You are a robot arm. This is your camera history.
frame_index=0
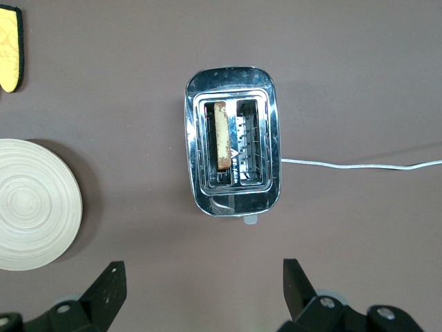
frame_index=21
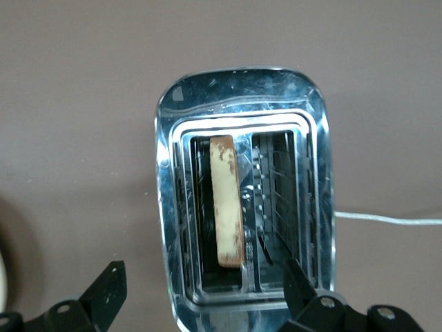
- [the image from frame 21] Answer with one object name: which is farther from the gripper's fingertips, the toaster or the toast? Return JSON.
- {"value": "toaster"}
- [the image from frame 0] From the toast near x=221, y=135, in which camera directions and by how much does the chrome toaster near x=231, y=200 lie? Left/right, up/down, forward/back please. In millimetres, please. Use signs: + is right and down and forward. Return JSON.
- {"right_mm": 17, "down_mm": 106, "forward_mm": 38}
